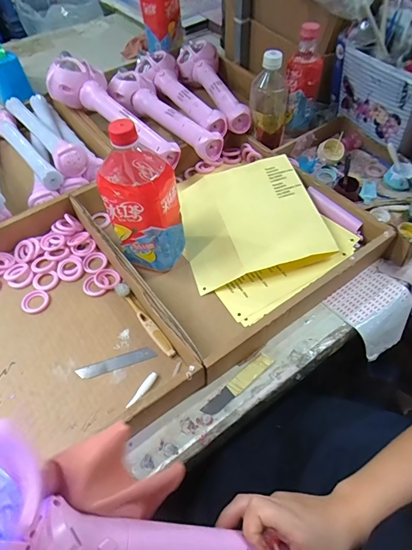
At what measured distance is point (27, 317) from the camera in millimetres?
510

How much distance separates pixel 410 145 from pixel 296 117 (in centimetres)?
20.6

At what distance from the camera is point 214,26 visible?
1012 millimetres

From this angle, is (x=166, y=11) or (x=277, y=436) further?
(x=166, y=11)

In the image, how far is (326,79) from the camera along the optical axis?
0.684 meters

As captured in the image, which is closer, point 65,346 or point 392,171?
point 65,346

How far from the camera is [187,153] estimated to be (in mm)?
666

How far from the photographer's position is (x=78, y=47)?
1.045m

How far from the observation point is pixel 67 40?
1051 mm

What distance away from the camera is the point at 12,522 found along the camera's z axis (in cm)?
21.2

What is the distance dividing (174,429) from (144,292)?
0.169 m

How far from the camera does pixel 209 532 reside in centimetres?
30.4

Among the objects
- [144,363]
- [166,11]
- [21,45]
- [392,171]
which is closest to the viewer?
[144,363]

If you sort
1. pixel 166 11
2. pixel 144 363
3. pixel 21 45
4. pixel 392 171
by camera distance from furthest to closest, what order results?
1. pixel 21 45
2. pixel 166 11
3. pixel 392 171
4. pixel 144 363

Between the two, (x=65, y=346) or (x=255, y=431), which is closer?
(x=65, y=346)

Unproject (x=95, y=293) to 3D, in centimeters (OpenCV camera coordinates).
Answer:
(-16.0, 2.7, 52.6)

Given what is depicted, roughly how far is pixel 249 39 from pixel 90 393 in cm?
76.7

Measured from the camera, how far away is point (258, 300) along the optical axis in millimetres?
515

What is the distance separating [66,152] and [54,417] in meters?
0.398

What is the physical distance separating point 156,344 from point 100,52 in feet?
3.026

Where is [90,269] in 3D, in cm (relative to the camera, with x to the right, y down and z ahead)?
(-17.7, -0.9, 55.6)

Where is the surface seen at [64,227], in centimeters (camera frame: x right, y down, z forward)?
(-22.9, -7.7, 58.6)

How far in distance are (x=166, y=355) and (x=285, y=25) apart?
629mm
